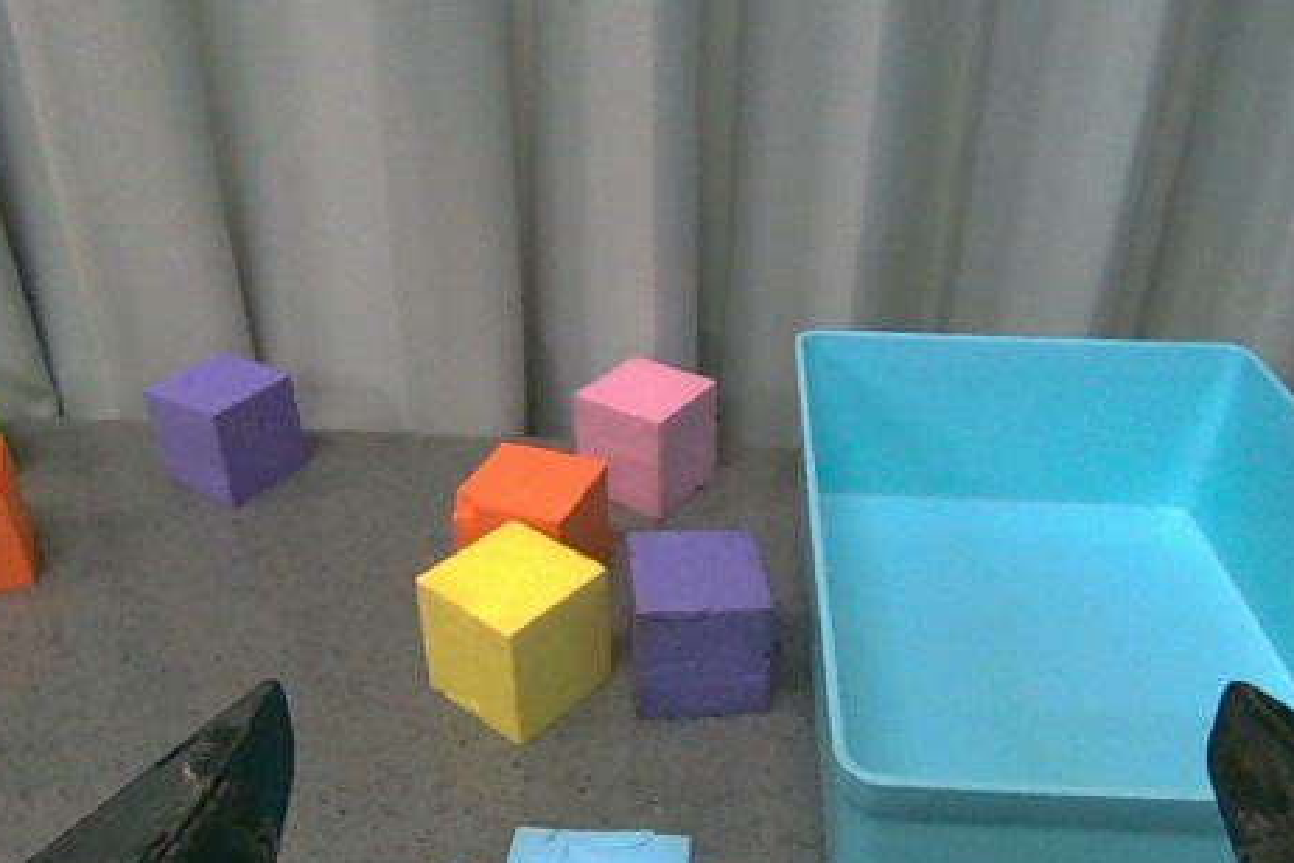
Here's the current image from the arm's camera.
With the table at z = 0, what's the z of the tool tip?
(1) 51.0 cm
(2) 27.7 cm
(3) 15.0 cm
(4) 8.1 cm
(2)
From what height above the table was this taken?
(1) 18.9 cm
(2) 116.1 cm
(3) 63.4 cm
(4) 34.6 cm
(4)
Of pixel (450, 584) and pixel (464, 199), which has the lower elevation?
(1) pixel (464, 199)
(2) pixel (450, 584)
(2)
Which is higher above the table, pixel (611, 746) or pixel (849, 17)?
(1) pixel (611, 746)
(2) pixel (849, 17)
(2)
